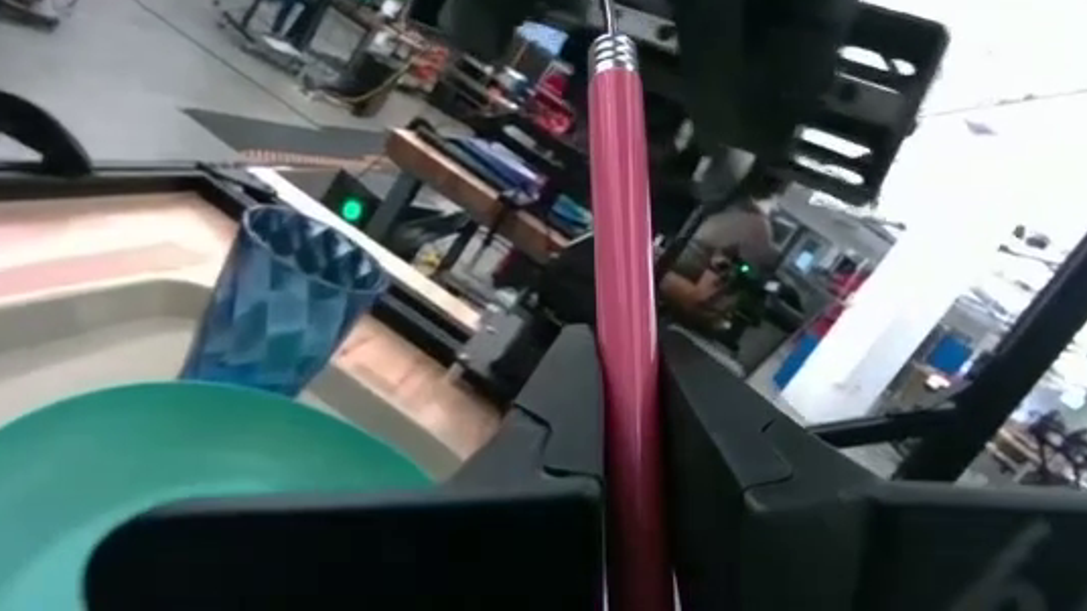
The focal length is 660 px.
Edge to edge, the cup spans 7.4 centimeters.
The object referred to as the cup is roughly 10.7 centimeters long.
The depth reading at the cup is 35.1 centimeters.
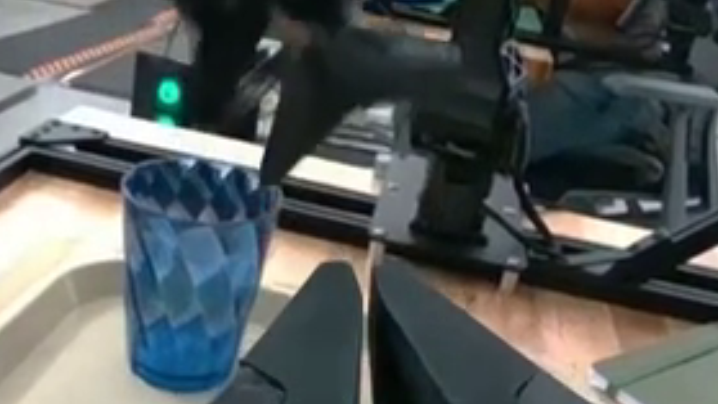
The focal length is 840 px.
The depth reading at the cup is 43.0 centimeters.
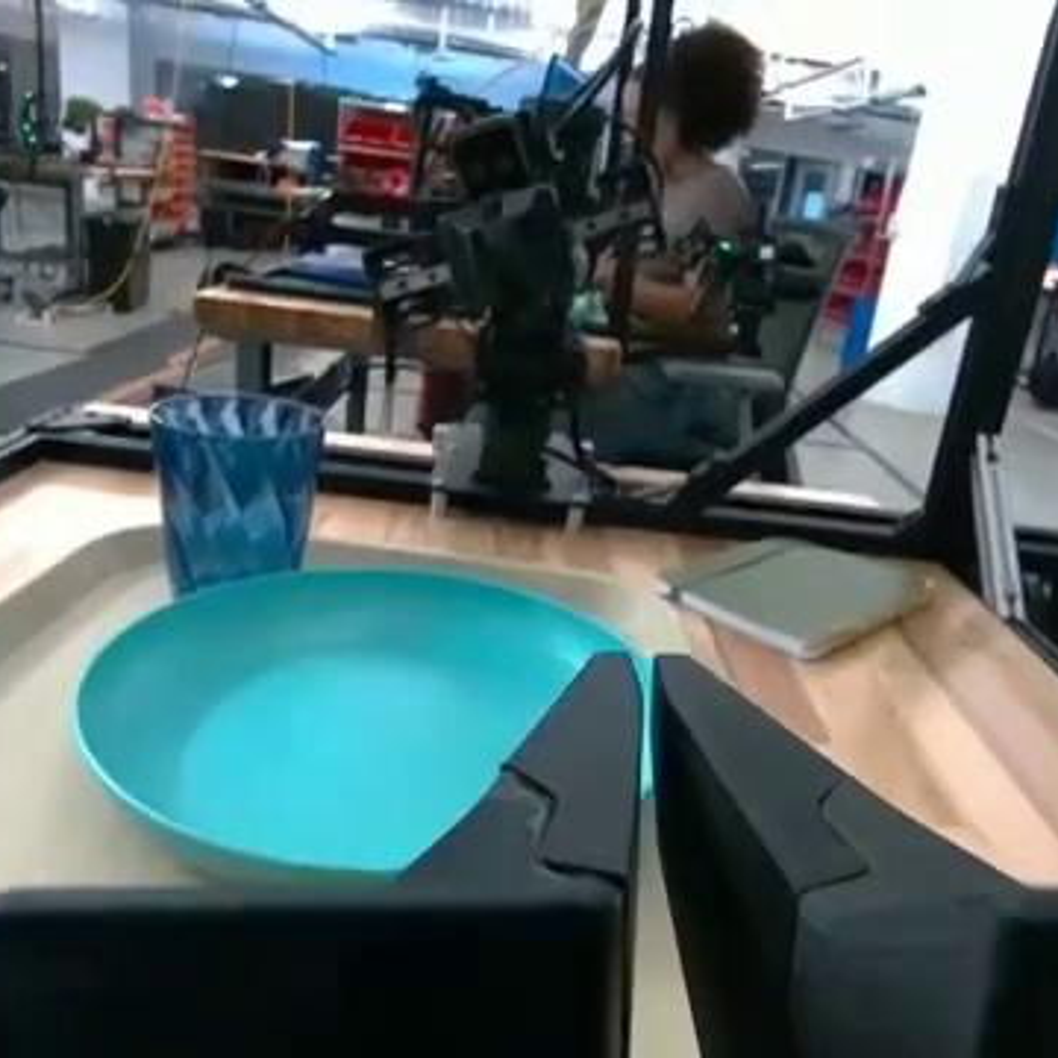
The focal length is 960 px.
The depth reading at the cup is 46.9 centimeters.
